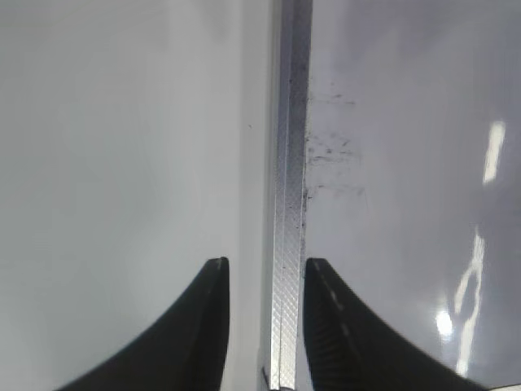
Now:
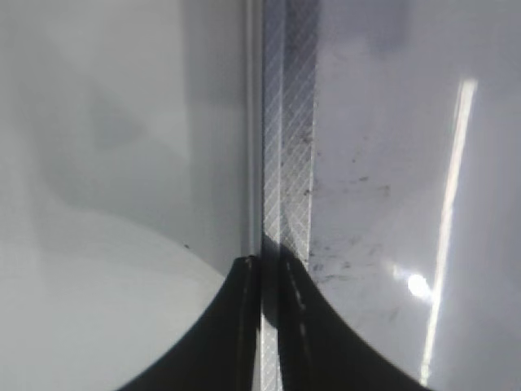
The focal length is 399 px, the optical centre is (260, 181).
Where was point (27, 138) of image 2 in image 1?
[155, 58]
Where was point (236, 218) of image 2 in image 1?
[263, 120]
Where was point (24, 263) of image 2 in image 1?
[144, 131]
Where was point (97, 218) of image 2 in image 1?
[185, 109]
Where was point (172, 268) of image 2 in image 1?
[224, 148]
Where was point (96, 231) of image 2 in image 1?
[184, 117]
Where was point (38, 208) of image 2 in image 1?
[156, 99]
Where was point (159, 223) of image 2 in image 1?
[219, 117]
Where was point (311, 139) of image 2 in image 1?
[307, 68]
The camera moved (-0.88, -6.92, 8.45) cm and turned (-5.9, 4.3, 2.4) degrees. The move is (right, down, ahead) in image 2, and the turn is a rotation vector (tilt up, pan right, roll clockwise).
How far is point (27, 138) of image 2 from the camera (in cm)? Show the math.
Same point in image 1: (155, 58)
Lens distortion: small
With the camera's turn undone = (155, 58) rotated by (5.9, -4.3, -2.4) degrees = (111, 13)
Shift in y = 13 - 138 = -125 px
Pixels from centre = 13 - 181 = -168 px
Depth = (focal length * move down - pixels from centre * move ahead) / shift = (399 * (-6.92) - (-168) * 8.45) / (-125) = (-2761.08 - (-1419.6)) / (-125) = -1341.48 / (-125) = 10.7 cm
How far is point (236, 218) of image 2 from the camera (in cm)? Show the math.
Same point in image 1: (263, 120)
Lens distortion: small
With the camera's turn undone = (263, 120) rotated by (5.9, -4.3, -2.4) degrees = (229, 77)
Shift in y = 77 - 218 = -141 px
Pixels from centre = 77 - 181 = -104 px
Depth = (focal length * move down - pixels from centre * move ahead) / shift = (399 * (-6.92) - (-104) * 8.45) / (-141) = (-2761.08 - (-878.8)) / (-141) = -1882.28 / (-141) = 13.3 cm
